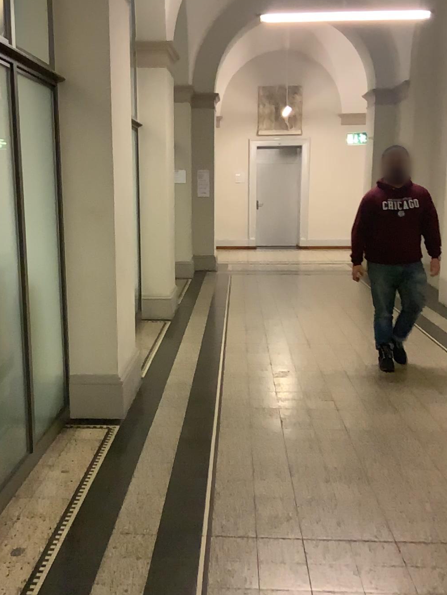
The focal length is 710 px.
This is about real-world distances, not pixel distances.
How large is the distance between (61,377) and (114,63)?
2055 mm

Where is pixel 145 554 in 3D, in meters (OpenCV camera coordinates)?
(-0.33, 1.09, 2.99)

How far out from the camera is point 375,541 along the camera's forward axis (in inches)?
122

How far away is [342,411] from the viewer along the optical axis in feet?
15.9

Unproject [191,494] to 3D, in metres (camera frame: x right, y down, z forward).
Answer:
(-0.16, 0.99, 3.56)

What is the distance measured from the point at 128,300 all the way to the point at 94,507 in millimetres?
1652

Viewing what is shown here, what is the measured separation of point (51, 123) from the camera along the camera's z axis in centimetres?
439

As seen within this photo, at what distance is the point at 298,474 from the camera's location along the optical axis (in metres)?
3.80

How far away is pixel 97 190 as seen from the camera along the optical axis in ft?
14.7

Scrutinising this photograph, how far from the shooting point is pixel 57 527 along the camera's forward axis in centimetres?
319

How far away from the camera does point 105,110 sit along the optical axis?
4419mm

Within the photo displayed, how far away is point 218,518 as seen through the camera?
3.31 metres

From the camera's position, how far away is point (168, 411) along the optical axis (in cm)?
482

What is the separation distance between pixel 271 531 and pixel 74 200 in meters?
2.41

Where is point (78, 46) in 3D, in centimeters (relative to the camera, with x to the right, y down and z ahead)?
(-89, -154, 435)

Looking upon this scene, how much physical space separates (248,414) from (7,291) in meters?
1.93
